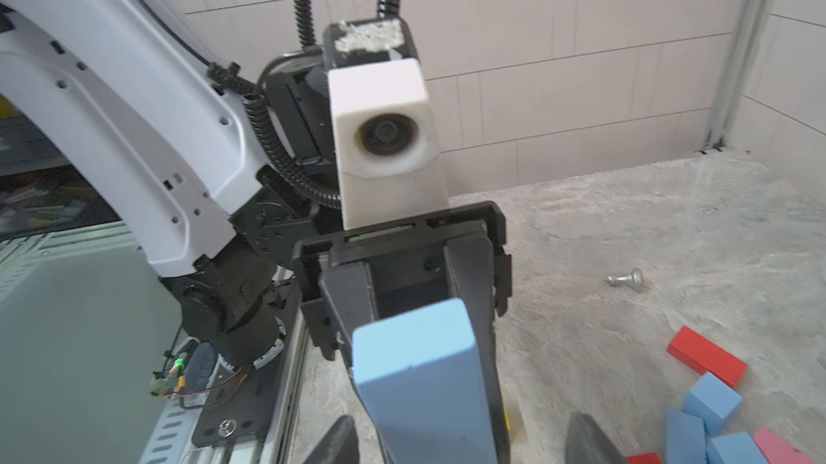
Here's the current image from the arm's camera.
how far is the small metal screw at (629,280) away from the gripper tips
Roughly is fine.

around 43 cm

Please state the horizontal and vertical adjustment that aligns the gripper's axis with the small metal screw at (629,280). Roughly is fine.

20 cm right / 19 cm down

